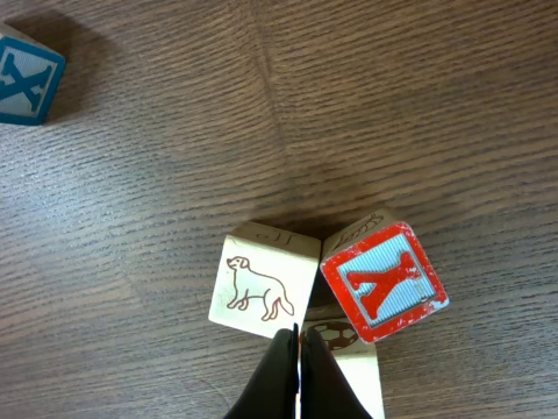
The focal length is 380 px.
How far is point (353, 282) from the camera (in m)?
0.11
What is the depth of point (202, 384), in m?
0.16
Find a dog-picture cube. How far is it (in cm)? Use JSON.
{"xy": [270, 260], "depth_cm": 11.6}
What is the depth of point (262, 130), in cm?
14.0
